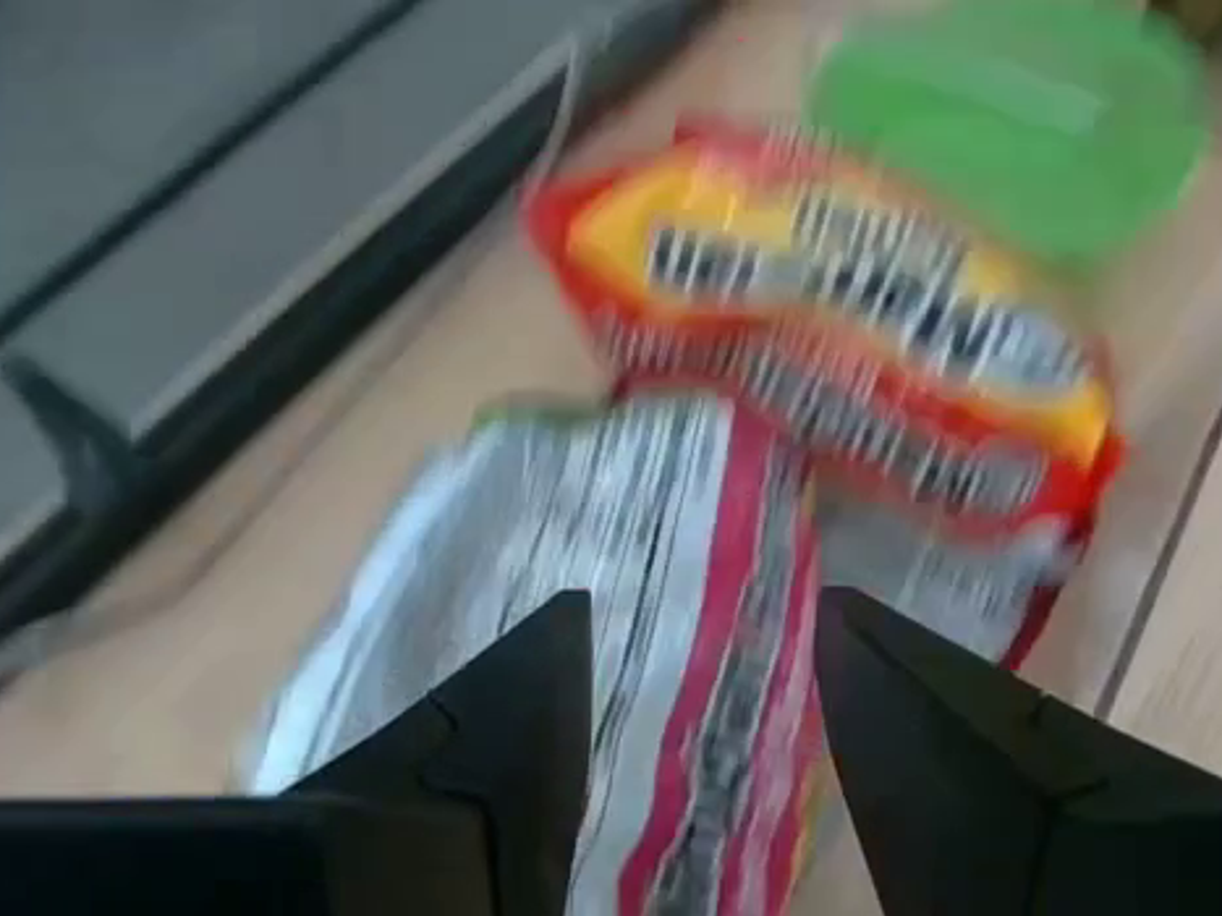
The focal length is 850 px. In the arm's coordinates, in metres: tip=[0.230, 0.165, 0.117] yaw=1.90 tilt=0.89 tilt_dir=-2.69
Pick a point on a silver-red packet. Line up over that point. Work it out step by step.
Silver-red packet: pixel (658, 577)
Spot straight below the gripper: (739, 722)
Error right in the image ~ -0.014 m
Error up in the image ~ 0.028 m
Image right, in the arm's axes = (cos(yaw), sin(yaw)) = (cos(1.90), sin(1.90)) = (-0.323, 0.946)
Image up, in the arm's axes = (-sin(yaw), cos(yaw)) = (-0.946, -0.323)
Move = error right * image right + error up * image up = -0.014 * (-0.323, 0.946) + 0.028 * (-0.946, -0.323) = (-0.022, -0.022) m
Target = tip + move = (0.230, 0.165) + (-0.022, -0.022) = (0.208, 0.143) m
Distance to move = sqrt((-0.022)**2 + (-0.022)**2) = 0.031 m
Lined up before moving (within 0.02 m)? 0.031 >= 0.02, so no
